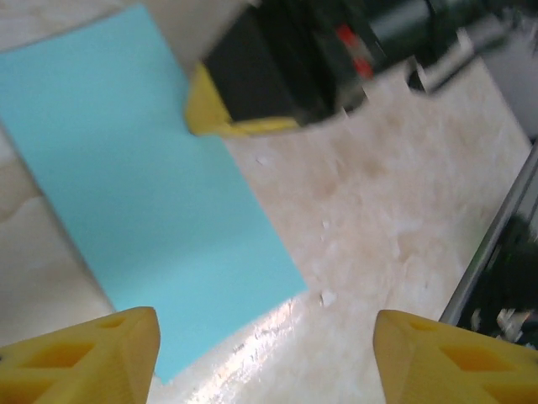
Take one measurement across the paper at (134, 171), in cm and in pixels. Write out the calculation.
Real size ≈ 21.2 cm
Edges: (57, 37), (229, 334)
Size in the image = √((229 - 57)² + (334 - 37)²) = 343 px
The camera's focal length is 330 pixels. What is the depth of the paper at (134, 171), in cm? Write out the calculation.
Depth = focal length × real size / size in the image = 330 × 21.2 / 343 = 20.4 cm
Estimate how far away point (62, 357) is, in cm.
7.2
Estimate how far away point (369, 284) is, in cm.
27.7
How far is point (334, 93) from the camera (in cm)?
14.3
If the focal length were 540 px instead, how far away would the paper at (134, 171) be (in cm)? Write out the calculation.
Depth = focal length × real size / size in the image = 540 × 21.2 / 343 = 33.4 cm
